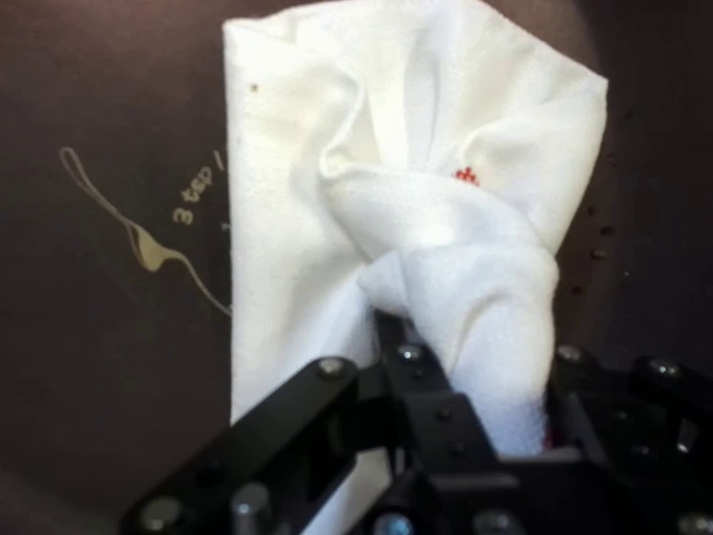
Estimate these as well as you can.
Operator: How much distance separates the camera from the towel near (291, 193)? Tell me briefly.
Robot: Somewhere near 6.0 inches.
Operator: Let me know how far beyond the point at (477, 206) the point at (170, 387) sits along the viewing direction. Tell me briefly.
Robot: Around 1.5 inches, I think.
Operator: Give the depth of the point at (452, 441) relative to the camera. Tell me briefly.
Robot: I'd say 3.6 inches.
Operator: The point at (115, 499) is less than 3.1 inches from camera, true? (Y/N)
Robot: N
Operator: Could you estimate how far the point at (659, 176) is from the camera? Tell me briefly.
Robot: Somewhere near 7.1 inches.
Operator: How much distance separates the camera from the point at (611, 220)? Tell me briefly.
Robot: The point at (611, 220) sits about 7.4 inches away.
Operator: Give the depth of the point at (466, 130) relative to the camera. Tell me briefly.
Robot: Its depth is about 6.0 inches.
